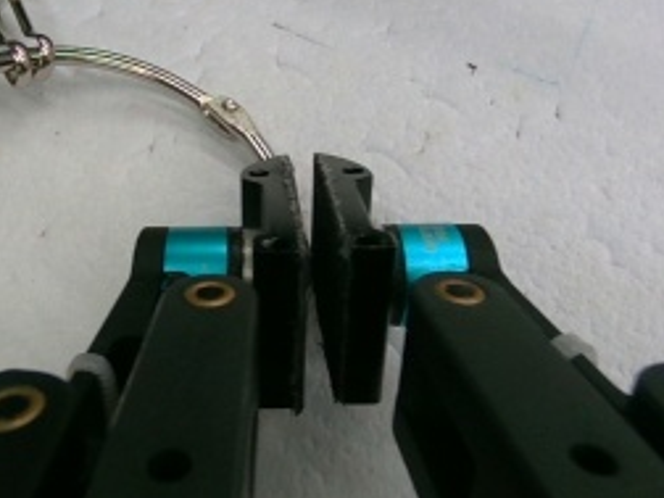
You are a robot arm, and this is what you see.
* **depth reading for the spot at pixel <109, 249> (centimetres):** 10.7
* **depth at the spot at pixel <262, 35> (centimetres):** 13.1
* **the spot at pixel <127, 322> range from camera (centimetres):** 7.3
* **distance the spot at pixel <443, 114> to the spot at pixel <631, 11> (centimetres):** 5.6
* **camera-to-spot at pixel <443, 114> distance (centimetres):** 12.6
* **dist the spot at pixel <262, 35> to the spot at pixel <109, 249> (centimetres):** 6.2
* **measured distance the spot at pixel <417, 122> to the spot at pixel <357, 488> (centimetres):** 7.4
